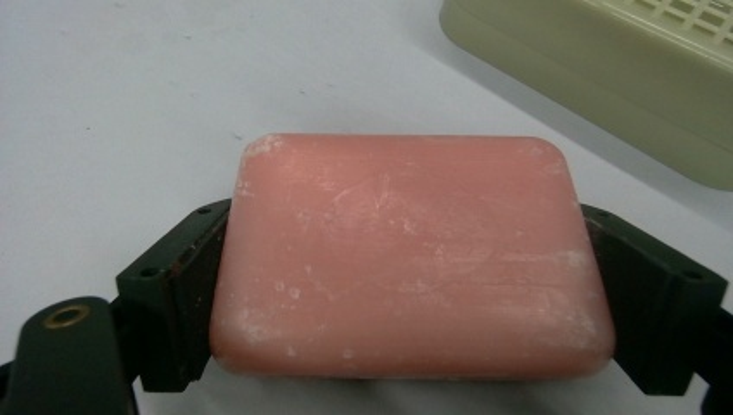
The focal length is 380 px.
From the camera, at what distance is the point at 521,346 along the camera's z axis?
0.206 ft

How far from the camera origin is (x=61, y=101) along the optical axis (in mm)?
128

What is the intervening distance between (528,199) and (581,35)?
2.60 inches

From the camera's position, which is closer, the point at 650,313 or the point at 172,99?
the point at 650,313

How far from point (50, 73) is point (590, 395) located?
0.195 m

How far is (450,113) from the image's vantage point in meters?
0.126

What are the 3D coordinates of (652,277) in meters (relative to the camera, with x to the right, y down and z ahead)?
(0.050, 0.012, 0.066)

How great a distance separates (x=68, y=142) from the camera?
0.393 feet

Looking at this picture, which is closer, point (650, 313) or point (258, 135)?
point (650, 313)

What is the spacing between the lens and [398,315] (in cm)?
6.4

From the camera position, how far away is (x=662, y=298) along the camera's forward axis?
0.209 feet

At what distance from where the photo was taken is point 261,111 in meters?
0.126

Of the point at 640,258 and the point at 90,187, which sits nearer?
the point at 640,258

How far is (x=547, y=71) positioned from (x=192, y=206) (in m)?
0.119

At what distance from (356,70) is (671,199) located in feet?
0.356

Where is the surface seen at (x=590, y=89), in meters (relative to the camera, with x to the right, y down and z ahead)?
(0.070, -0.037, 0.117)

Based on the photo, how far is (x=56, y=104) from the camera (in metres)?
0.127

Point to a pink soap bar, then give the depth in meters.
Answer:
[412,255], 0.070 meters
